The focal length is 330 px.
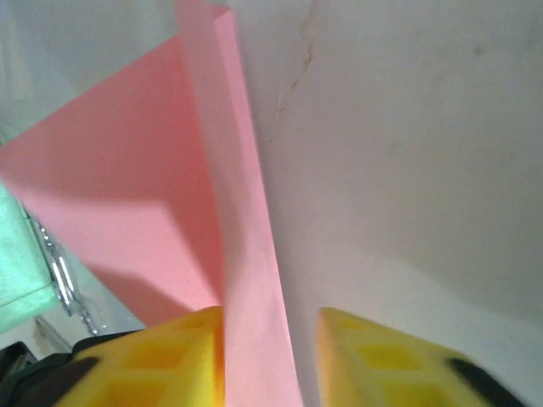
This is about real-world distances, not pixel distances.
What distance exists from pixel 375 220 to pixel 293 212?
31 mm

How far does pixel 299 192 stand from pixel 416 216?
0.040 m

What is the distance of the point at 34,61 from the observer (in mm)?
220

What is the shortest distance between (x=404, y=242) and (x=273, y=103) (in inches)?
2.40

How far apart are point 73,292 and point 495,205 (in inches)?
16.17

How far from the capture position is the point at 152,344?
71 millimetres

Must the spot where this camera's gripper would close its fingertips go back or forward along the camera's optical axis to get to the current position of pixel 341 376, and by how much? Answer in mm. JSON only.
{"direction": "back", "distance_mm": 30}

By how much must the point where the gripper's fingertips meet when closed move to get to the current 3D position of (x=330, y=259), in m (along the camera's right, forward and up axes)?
(0.020, 0.026, 0.014)

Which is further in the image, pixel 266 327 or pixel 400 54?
pixel 266 327

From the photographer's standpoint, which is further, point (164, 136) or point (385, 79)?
point (164, 136)

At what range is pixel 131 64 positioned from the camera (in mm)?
149

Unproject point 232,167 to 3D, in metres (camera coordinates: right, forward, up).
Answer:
(-0.014, 0.127, 0.014)

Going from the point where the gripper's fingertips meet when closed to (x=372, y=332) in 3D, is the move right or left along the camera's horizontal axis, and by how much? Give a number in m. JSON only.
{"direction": "right", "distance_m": 0.022}

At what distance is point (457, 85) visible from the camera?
7.7 centimetres

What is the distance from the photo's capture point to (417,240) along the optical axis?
0.317ft

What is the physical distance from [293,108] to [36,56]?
0.672 feet

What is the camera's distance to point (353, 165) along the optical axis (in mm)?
101

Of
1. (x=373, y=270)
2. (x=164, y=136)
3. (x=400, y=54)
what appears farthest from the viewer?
(x=164, y=136)

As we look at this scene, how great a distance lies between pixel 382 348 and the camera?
0.232 ft

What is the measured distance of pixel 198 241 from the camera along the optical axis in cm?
15.3

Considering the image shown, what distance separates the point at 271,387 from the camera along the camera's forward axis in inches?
6.26

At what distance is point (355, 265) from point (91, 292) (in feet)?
0.998

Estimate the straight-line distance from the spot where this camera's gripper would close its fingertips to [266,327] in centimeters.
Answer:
5.8

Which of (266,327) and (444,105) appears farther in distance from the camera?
(266,327)

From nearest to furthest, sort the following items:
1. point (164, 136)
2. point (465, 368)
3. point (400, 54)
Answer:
point (465, 368) → point (400, 54) → point (164, 136)

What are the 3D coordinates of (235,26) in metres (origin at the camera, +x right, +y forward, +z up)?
(-0.011, 0.110, 0.059)

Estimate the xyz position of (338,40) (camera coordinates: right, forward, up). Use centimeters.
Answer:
(1.9, 9.0, 4.5)
